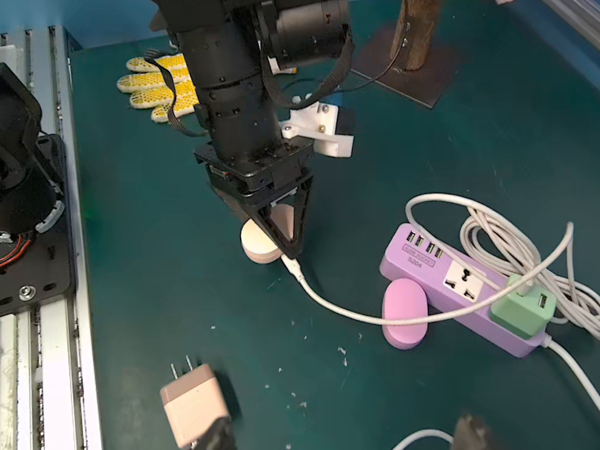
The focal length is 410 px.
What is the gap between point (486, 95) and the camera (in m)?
0.580

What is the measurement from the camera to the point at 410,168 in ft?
1.660

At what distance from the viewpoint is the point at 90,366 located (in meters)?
0.384

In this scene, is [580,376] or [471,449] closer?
[471,449]

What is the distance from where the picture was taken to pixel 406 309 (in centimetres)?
38.1

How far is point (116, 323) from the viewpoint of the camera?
40.4cm

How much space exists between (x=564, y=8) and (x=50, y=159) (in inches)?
28.99

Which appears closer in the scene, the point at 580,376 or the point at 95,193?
the point at 580,376

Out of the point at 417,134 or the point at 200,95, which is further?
the point at 417,134

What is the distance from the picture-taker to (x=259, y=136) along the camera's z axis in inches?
12.32

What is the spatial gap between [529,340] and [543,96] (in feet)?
1.288

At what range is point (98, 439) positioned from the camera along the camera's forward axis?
0.353 metres

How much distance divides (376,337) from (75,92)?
0.490 m

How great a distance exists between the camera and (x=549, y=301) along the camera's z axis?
1.081 feet

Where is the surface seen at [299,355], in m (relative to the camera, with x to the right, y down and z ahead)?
(0.002, 0.112, 0.386)

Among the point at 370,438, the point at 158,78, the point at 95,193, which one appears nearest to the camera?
the point at 370,438

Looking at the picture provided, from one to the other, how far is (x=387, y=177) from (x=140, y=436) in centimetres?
35.2

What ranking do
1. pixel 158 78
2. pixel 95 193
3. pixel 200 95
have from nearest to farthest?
1. pixel 200 95
2. pixel 95 193
3. pixel 158 78

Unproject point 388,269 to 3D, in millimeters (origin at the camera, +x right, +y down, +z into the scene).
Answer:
(91, 41, 409)

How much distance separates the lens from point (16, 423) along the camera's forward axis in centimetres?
36.1

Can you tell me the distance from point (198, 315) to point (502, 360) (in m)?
0.294

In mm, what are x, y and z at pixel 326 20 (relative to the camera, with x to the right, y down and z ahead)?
(20, -131, 276)

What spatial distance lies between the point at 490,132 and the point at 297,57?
1.207 ft
